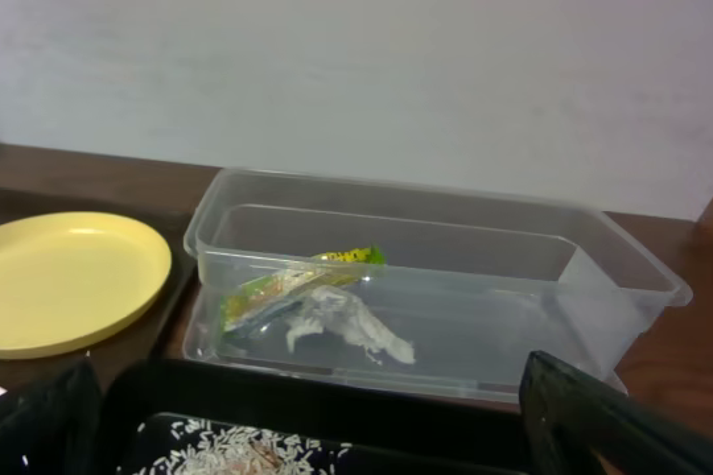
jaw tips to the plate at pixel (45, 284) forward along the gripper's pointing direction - 23.5 centimeters
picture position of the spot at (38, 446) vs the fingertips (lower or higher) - Lower
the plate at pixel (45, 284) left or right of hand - Left
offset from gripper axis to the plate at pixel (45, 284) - 21.6 centimeters to the left; 11.4 centimeters down
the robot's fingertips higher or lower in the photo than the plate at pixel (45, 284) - Lower
